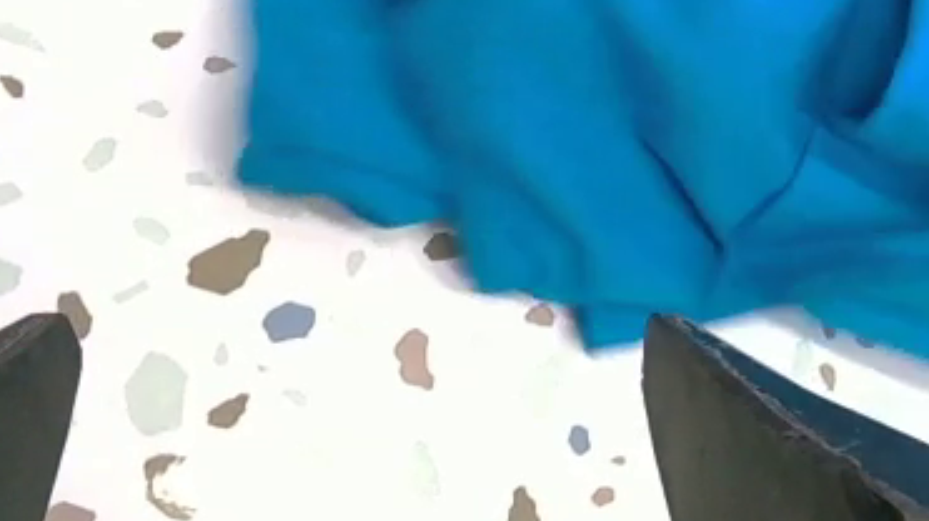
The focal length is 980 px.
range to the blue cloth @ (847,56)	27.0cm
gripper lateral delta to the blue cloth	right 13.1cm
